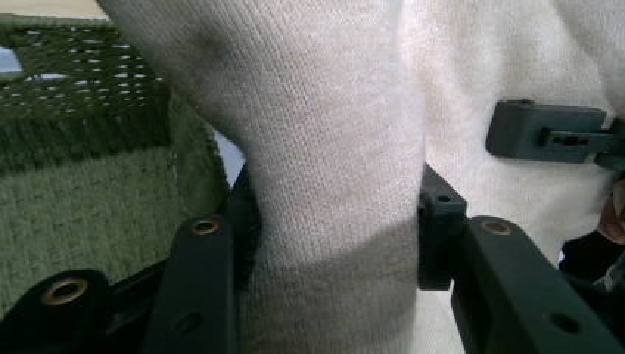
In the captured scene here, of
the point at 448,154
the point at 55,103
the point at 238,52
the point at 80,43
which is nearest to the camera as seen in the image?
the point at 238,52

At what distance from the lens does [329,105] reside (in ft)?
0.233

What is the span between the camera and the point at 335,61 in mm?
70

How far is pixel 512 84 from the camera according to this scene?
14.9 cm

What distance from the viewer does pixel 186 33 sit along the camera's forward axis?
67 millimetres

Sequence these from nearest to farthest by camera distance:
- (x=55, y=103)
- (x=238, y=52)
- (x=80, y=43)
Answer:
(x=238, y=52) < (x=80, y=43) < (x=55, y=103)

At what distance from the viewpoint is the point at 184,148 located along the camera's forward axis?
25.8cm

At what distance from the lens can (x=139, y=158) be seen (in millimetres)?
285

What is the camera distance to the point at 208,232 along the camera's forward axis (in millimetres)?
73

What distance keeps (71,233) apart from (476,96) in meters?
0.294

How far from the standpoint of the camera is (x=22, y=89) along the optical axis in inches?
8.48

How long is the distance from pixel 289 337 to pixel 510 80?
5.82 inches

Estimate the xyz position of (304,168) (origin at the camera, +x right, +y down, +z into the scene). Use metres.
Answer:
(-0.002, -0.002, 0.072)

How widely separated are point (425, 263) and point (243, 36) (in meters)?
0.069

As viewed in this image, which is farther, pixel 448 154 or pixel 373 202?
pixel 448 154

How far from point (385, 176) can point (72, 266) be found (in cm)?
26.4

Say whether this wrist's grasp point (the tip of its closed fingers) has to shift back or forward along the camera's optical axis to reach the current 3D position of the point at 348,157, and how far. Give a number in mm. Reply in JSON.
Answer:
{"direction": "back", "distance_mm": 26}

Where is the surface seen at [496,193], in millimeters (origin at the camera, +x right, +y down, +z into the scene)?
(89, 8, 155)

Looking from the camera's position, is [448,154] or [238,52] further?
[448,154]

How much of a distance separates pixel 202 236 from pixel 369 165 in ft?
0.151

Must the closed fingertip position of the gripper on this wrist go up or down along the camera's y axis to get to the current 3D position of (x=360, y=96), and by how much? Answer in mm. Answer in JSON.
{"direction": "up", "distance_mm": 23}

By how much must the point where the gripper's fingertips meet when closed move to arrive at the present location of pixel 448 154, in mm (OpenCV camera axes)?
(49, -12, 27)

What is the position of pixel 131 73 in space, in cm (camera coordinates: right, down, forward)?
(-13.6, -7.9, 24.0)

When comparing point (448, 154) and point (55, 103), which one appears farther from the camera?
point (55, 103)

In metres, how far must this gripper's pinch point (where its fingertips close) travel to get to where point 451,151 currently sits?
0.059

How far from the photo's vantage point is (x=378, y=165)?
0.089 m

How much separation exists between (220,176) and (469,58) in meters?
0.151
